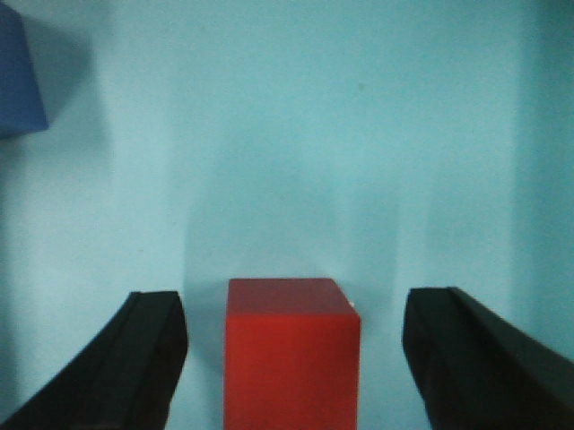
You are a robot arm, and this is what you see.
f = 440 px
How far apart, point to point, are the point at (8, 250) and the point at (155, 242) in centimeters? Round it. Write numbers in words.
five centimetres
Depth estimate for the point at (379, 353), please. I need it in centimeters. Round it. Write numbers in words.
sixteen centimetres
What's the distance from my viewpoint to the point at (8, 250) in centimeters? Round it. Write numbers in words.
fourteen centimetres
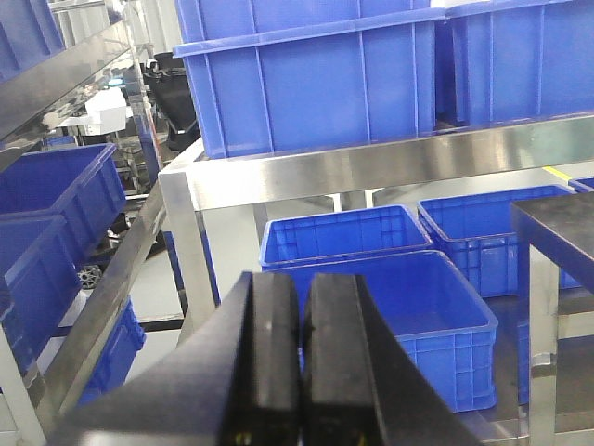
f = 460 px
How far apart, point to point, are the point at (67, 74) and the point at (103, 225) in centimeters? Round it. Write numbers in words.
forty centimetres
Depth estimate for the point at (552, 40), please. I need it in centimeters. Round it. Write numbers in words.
sixty-one centimetres
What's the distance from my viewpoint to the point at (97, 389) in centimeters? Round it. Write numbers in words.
one hundred two centimetres
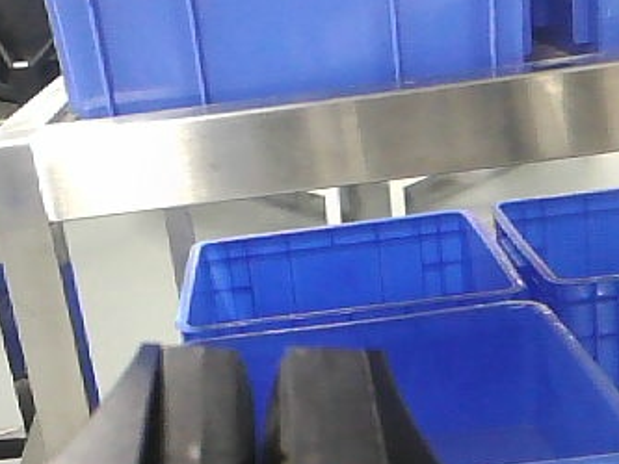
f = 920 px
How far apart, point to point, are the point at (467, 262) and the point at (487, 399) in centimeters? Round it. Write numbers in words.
thirty-two centimetres
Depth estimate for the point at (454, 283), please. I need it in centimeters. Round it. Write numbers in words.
one hundred forty-one centimetres
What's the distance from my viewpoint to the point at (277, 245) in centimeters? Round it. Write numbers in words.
one hundred thirty-eight centimetres
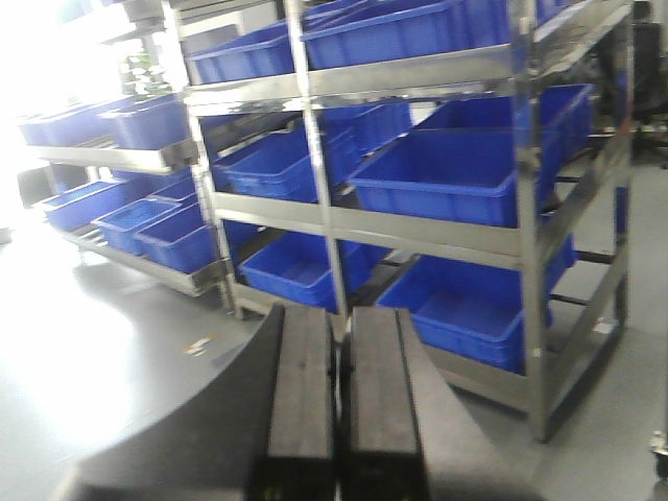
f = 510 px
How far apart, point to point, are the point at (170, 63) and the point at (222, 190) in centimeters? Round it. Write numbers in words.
fifty-one centimetres
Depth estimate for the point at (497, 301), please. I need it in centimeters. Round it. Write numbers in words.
one hundred sixty-seven centimetres
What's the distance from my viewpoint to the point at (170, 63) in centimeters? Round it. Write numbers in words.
one hundred seventy-nine centimetres
